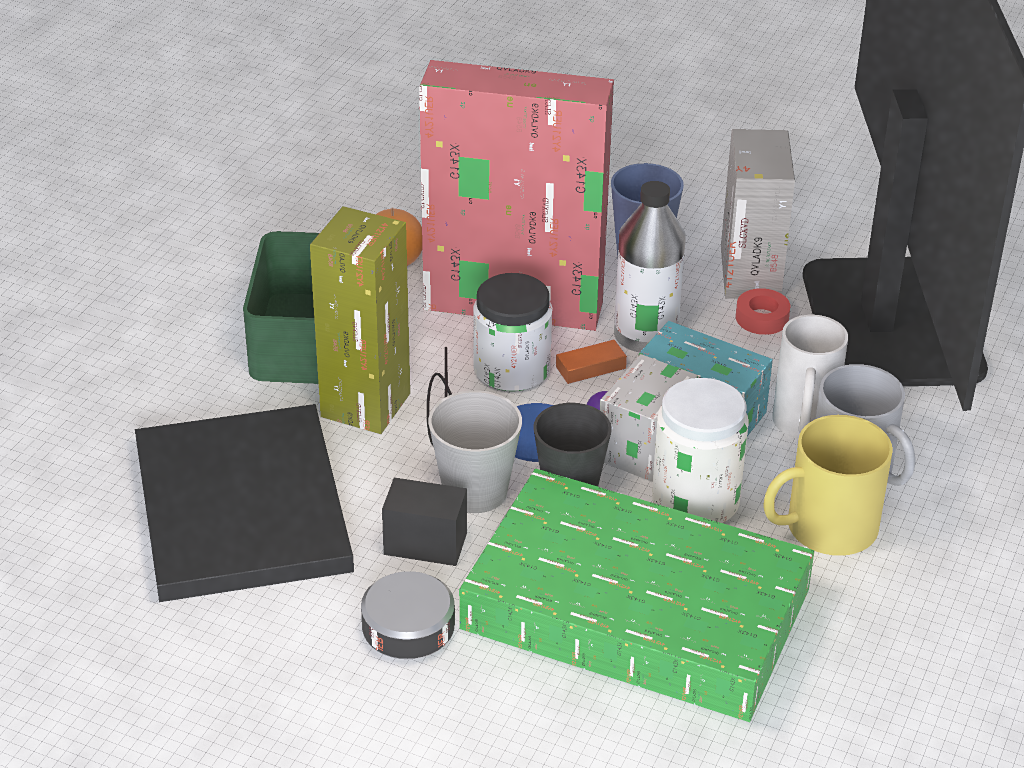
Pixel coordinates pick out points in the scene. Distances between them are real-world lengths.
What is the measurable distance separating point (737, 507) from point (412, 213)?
60.8 cm

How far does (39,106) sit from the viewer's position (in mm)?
2576

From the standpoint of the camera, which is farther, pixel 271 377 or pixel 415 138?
pixel 415 138

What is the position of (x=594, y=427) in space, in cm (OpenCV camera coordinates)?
(8.1, 4.3, 202.0)

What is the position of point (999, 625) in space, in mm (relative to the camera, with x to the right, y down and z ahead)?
(450, 223, 1908)

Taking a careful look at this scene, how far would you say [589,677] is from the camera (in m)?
1.85

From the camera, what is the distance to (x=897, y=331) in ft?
7.31

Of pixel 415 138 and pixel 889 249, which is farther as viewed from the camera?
pixel 415 138

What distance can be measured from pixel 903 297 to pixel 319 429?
2.201ft

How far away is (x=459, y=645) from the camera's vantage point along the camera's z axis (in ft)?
6.17

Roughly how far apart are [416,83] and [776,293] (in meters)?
0.62

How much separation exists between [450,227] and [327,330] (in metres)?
0.22

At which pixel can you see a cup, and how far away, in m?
(476, 431), 2.037 m

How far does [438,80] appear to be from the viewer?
82.30 inches

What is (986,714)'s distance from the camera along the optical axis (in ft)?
5.99

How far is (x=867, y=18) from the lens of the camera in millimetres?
2324

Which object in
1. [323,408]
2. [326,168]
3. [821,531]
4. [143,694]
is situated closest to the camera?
[143,694]

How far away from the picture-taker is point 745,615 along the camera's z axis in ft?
6.04
